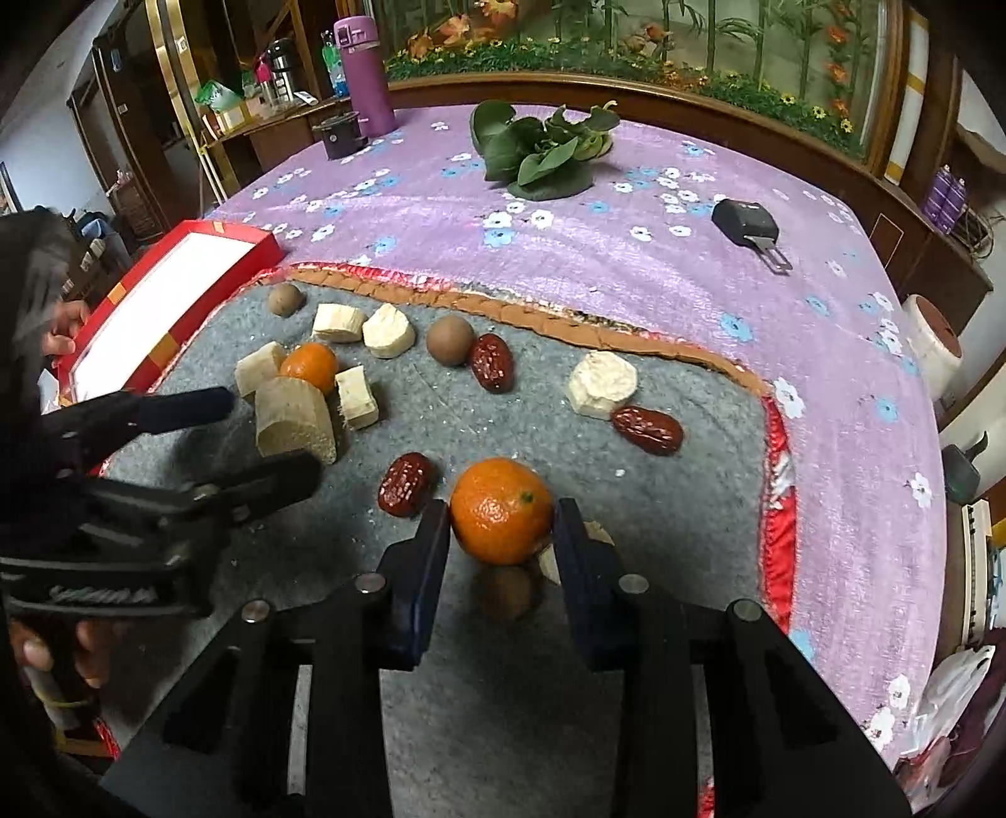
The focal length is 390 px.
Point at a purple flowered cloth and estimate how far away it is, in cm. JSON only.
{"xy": [637, 251], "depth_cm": 23.6}
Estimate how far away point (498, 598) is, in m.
0.126
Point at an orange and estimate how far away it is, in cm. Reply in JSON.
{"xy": [501, 504], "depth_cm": 10.9}
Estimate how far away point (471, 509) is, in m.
0.111
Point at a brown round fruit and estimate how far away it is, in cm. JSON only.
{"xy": [452, 336], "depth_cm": 17.7}
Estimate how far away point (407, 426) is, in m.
0.177
